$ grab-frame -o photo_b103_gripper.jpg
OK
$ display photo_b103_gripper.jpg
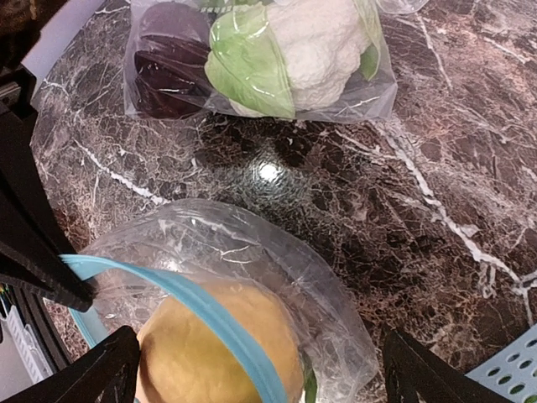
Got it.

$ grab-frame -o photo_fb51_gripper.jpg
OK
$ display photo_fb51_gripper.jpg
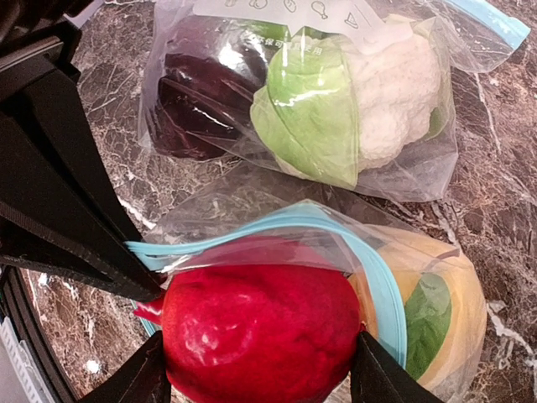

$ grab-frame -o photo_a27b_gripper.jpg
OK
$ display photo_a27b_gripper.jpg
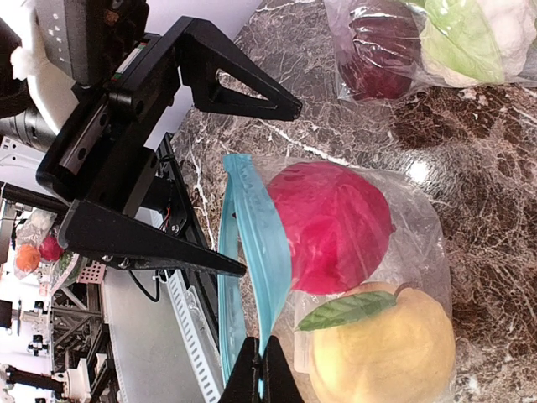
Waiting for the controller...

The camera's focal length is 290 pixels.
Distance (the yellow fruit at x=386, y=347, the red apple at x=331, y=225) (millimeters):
56
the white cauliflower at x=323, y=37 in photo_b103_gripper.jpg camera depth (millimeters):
125
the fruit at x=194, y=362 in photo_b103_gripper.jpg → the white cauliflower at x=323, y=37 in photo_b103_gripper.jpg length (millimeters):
149
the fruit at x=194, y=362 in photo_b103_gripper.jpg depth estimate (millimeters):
81
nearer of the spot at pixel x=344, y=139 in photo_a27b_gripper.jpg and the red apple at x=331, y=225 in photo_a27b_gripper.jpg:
red apple at x=331, y=225 in photo_a27b_gripper.jpg
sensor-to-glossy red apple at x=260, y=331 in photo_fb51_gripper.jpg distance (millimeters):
69
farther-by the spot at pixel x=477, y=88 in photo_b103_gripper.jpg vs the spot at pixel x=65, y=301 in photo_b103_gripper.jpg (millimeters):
72
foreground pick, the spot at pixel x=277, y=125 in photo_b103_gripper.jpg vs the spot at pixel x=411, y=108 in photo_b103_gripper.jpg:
spot at pixel x=411, y=108 in photo_b103_gripper.jpg
